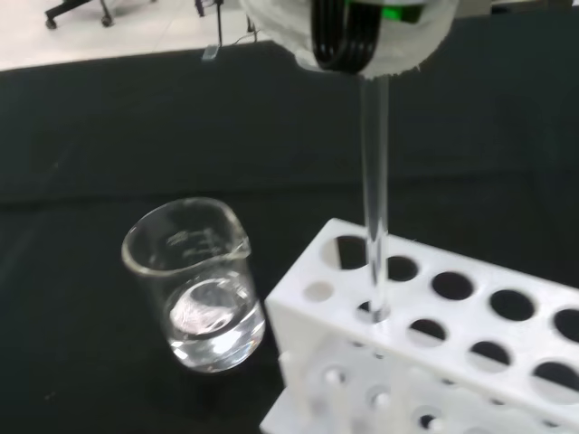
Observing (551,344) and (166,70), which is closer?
(551,344)

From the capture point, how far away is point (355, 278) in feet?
0.96

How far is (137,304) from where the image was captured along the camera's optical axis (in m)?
0.42

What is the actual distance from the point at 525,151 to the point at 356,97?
0.641 feet

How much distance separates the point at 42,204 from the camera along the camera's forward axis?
0.55 meters

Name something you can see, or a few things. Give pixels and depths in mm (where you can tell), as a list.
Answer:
- white test tube rack (434, 361): 249 mm
- clear glass rod (375, 193)
- small glass beaker (195, 286)

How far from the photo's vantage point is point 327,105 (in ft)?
2.01

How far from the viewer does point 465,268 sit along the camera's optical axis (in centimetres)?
28.9

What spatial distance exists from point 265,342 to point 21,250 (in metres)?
0.26

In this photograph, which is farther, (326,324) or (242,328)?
(242,328)

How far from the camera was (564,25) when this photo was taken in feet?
2.20

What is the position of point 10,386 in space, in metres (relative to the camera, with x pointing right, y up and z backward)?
(-0.193, -0.116, -0.383)

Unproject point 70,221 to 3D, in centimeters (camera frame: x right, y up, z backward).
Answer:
(-20.6, -0.4, -51.6)

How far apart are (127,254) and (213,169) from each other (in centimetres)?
24.3

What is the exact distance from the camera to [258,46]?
2.489ft

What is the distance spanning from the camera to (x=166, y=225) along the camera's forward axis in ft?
1.16

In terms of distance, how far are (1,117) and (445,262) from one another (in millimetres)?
634
